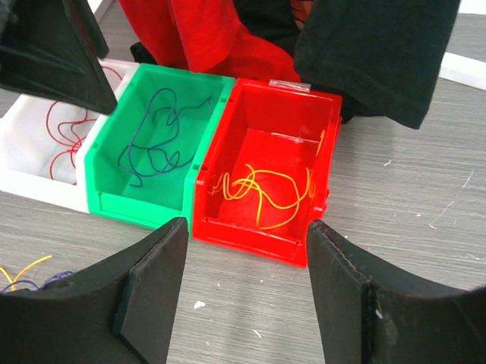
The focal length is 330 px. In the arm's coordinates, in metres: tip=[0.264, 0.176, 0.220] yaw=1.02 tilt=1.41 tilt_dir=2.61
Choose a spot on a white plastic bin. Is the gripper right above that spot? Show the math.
White plastic bin: at (23, 148)
Going straight down, the gripper lands at: (263, 309)
Gap right in the image ≈ -0.279 m
Gap up in the image ≈ 0.175 m
Image right, in the arm's axes = (cos(yaw), sin(yaw)) = (cos(1.02), sin(1.02)) = (0.523, 0.852)
Image up, in the arm's axes = (-sin(yaw), cos(yaw)) = (-0.852, 0.523)
Move = gap right × image right + gap up × image up = -0.279 × (0.523, 0.852) + 0.175 × (-0.852, 0.523) = (-0.295, -0.146) m
New position = tip + move = (0.264, 0.176) + (-0.295, -0.146) = (-0.031, 0.030) m
Distance to move = √((-0.295)² + (-0.146)²) = 0.329 m
Lined up (within 0.02 m)? 0.329 ≥ 0.02, so no
